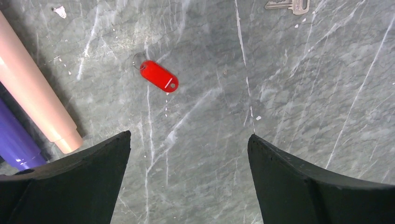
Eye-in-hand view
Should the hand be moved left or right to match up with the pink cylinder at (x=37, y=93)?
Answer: That's left.
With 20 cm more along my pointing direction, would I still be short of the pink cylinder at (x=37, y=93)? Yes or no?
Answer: no
